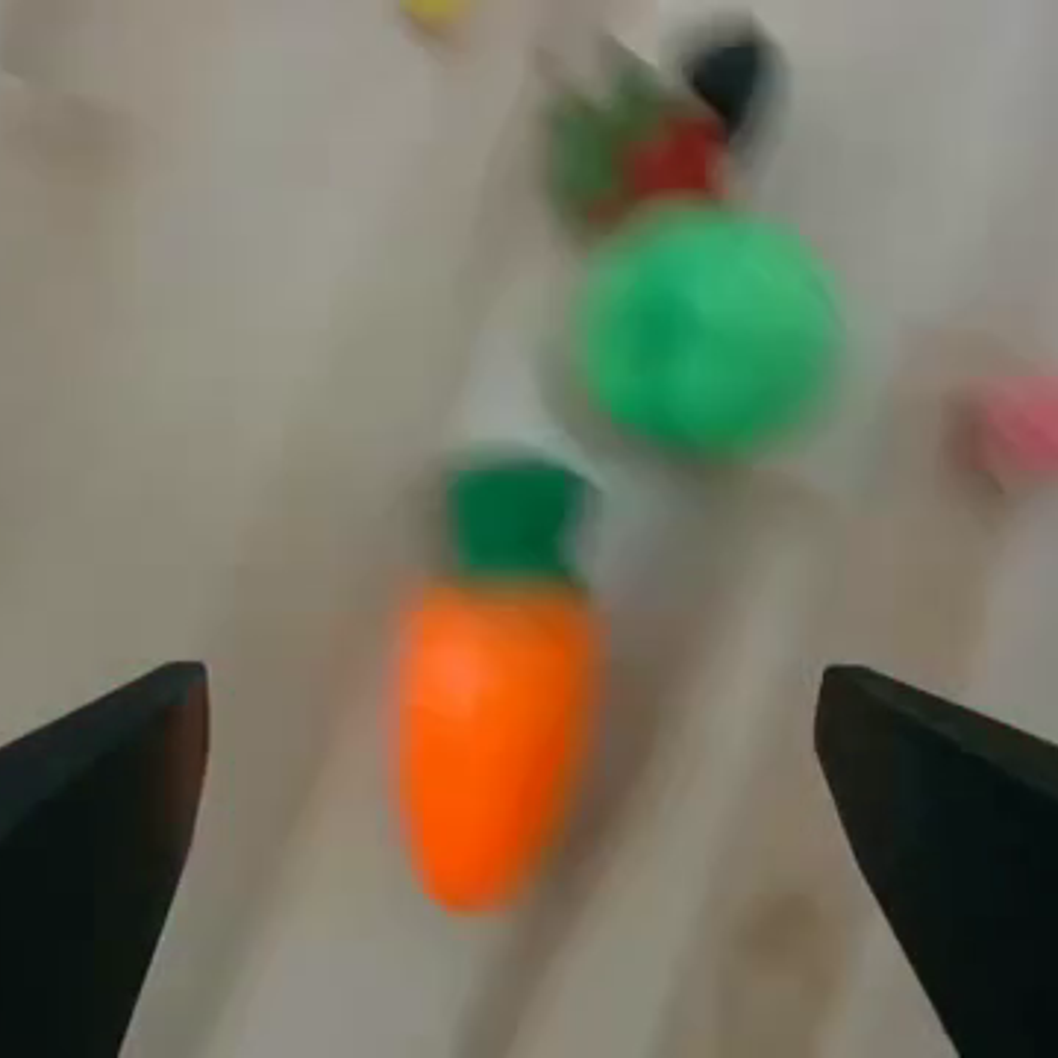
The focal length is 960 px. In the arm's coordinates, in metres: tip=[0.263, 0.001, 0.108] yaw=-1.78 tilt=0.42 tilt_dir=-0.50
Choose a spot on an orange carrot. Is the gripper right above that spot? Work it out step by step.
Orange carrot: pixel (498, 659)
Spot straight below the gripper: (433, 657)
Gap right in the picture: about 0.011 m
Gap up in the picture: about -0.001 m
Picture right, in the arm's axes = (cos(yaw), sin(yaw)) = (cos(-1.78), sin(-1.78)) = (-0.208, -0.978)
Picture up, in the arm's axes = (-sin(yaw), cos(yaw)) = (0.978, -0.208)
Move = gap right * picture right + gap up * picture up = 0.011 * (-0.208, -0.978) + (-0.001) * (0.978, -0.208) = (-0.003, -0.011) m
Target = tip + move = (0.263, 0.001) + (-0.003, -0.011) = (0.260, -0.010) m
Length of the move = sqrt((-0.003)^2 + (-0.011)^2) = 0.011 m
Lined up (within 0.02 m)? 0.011 < 0.02, so yes
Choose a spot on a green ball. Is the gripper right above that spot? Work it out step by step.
Green ball: pixel (706, 292)
Spot straight below the gripper: (433, 657)
Gap right in the picture: about 0.052 m
Gap up in the picture: about 0.070 m
Picture right, in the arm's axes = (cos(yaw), sin(yaw)) = (cos(-1.78), sin(-1.78)) = (-0.208, -0.978)
Picture up, in the arm's axes = (-sin(yaw), cos(yaw)) = (0.978, -0.208)
Move = gap right * picture right + gap up * picture up = 0.052 * (-0.208, -0.978) + 0.070 * (0.978, -0.208) = (0.058, -0.065) m
Target = tip + move = (0.263, 0.001) + (0.058, -0.065) = (0.321, -0.064) m
Length of the move = sqrt(0.058^2 + (-0.065)^2) = 0.087 m
Lined up (within 0.02 m)? 0.087 >= 0.02, so no
